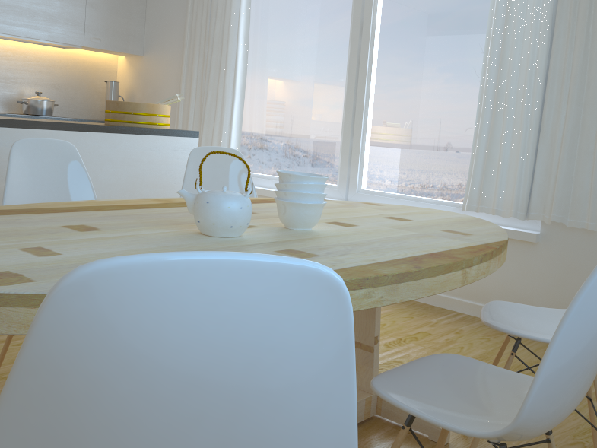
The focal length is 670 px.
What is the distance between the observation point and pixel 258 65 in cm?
514

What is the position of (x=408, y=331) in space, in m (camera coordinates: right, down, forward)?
(0.58, 0.56, 3.58)

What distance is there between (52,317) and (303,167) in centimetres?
440

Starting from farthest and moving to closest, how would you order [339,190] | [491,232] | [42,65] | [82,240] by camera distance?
1. [42,65]
2. [339,190]
3. [491,232]
4. [82,240]

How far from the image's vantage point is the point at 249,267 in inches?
22.6

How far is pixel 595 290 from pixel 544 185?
2573 mm

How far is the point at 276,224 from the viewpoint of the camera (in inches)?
77.4

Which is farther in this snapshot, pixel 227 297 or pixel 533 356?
pixel 533 356

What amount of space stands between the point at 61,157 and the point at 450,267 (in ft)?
5.33

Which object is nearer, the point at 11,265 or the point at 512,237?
the point at 11,265

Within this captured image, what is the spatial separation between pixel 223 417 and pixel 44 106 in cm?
530

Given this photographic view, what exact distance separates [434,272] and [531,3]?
2.61 metres

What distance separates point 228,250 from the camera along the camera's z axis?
4.95ft

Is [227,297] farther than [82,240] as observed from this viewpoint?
No

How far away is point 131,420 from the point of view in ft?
1.94

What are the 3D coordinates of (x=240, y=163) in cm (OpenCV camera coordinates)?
(-27, -28, 311)

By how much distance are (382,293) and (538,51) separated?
2.65 m

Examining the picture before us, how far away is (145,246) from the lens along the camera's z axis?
1.48 meters

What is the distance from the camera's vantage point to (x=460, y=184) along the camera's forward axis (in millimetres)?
4107

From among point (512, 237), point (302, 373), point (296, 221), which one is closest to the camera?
point (302, 373)

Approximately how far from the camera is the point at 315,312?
2.01ft

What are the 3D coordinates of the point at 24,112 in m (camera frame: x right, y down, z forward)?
(-2.23, -0.90, 5.40)

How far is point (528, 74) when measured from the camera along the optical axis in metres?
3.58
